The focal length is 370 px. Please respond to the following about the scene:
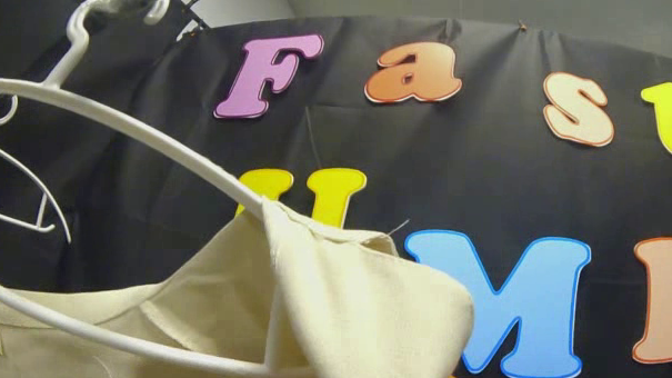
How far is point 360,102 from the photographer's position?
79.2 centimetres

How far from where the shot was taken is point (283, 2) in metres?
2.353

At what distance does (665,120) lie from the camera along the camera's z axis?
55.2cm

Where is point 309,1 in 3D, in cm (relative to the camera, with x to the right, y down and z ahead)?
(-28.0, -158.0, 232.3)

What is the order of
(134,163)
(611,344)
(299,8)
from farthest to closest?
(299,8) > (134,163) > (611,344)

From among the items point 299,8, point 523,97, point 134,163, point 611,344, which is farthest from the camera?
point 299,8

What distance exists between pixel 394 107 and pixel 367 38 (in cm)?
30.3

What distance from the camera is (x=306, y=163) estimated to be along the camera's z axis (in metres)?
0.752

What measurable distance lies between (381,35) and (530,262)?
758 mm

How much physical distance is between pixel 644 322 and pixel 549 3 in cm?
224.1

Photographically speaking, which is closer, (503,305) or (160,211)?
(503,305)

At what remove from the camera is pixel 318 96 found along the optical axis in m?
0.835

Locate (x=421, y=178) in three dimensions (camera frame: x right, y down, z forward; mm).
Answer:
(163, -24, 664)

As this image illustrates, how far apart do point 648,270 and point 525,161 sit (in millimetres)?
349

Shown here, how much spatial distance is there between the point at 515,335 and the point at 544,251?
0.175 meters

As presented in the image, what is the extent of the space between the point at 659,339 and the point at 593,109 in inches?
22.99

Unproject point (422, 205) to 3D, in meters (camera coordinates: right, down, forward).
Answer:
(0.159, 0.033, 0.639)

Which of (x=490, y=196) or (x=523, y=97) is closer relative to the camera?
(x=490, y=196)

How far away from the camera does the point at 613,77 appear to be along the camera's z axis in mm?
652

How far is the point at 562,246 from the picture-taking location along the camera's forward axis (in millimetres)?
524

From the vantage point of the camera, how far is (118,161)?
0.859 metres

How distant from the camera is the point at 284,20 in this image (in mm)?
1024

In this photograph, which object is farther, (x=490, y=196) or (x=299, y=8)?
(x=299, y=8)
